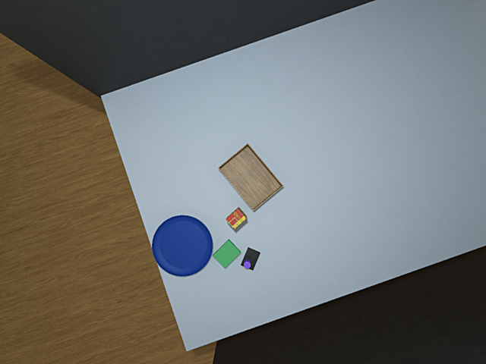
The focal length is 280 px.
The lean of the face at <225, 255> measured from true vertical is 90 degrees.
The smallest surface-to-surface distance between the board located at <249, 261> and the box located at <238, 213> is 103 millimeters.
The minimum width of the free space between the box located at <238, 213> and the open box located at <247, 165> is 35 millimeters.
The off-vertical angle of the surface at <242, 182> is 90 degrees.
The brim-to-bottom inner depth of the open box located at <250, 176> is 51 millimeters.
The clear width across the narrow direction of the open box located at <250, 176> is 146 millimeters.
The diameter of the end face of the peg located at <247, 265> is 27 millimeters.
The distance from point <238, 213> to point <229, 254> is 206 millimeters.
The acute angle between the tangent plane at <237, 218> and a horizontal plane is 0 degrees.
